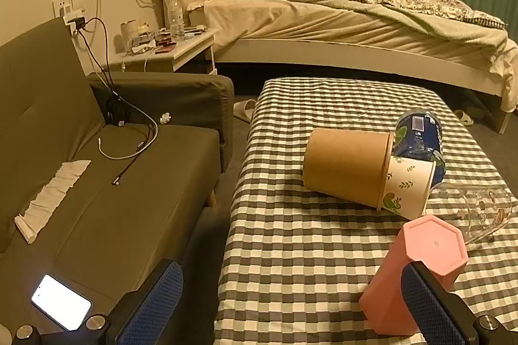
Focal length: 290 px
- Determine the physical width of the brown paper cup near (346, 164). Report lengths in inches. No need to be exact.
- About 3 inches
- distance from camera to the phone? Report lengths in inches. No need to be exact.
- About 15 inches
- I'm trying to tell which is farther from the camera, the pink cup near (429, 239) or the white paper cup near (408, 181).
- The white paper cup
